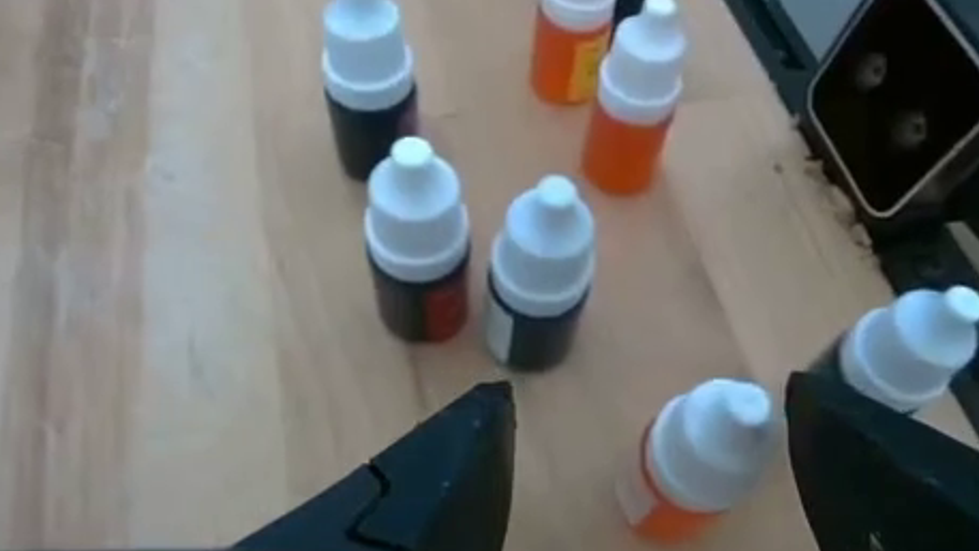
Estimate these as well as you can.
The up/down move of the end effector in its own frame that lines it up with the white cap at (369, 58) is 0.049 m up.
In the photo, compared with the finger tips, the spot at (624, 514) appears lower.
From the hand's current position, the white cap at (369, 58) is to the left.
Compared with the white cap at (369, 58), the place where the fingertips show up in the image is lower.
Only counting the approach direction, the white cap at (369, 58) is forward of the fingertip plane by 0.041 m.
